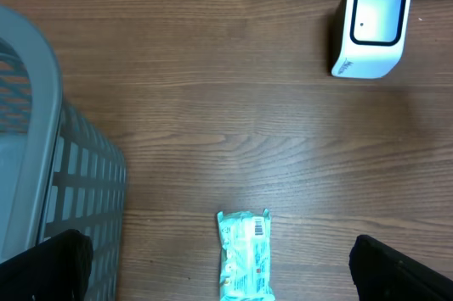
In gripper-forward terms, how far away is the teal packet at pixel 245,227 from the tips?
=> 0.233 m
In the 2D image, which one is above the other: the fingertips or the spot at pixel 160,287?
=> The fingertips
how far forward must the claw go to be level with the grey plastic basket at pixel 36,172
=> 0.059 m
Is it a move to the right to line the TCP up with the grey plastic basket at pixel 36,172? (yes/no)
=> No
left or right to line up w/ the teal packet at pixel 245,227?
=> Right
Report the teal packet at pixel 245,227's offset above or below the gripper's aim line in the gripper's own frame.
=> Down 0.201 m
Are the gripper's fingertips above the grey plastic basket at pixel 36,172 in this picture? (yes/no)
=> No
